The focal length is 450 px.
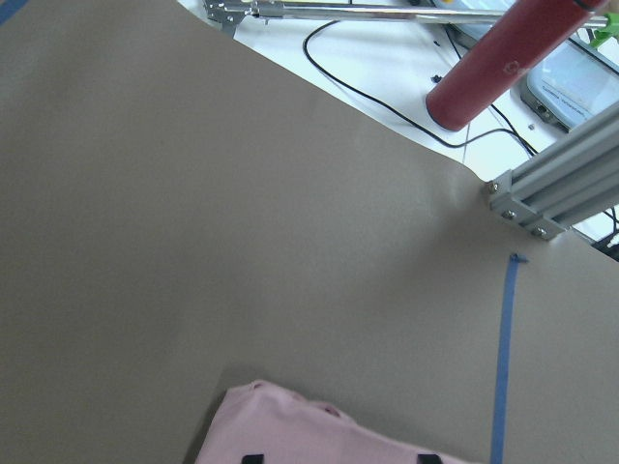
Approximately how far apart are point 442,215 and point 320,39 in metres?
0.302

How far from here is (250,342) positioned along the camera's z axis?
0.256 m

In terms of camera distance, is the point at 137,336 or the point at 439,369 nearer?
the point at 137,336

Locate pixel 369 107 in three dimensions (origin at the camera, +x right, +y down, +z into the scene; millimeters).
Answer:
(70, -148, 525)

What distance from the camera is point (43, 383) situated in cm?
20.9

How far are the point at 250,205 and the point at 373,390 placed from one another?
0.454 ft

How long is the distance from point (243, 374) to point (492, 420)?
0.173 metres

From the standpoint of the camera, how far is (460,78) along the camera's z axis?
20.58 inches

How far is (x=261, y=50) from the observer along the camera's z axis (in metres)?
0.495

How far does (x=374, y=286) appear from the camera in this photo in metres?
0.305

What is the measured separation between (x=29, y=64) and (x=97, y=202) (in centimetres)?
10.0

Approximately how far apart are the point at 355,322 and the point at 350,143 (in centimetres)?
14.1

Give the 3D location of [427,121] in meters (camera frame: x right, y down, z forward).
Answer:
(0.146, -0.141, 0.560)

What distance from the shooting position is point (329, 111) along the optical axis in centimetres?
35.3

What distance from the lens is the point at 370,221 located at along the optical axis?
326mm

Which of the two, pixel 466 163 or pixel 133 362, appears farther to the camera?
pixel 466 163

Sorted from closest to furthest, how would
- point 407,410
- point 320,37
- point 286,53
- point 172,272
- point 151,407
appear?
point 151,407 < point 172,272 < point 407,410 < point 286,53 < point 320,37

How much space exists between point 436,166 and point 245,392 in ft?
0.789

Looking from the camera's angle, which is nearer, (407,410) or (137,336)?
(137,336)

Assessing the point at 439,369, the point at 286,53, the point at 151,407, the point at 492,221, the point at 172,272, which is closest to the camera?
the point at 151,407

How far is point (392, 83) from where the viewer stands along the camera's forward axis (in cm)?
56.1

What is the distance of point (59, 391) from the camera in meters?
0.211

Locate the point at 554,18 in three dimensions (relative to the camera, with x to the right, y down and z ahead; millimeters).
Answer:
(232, -205, 425)
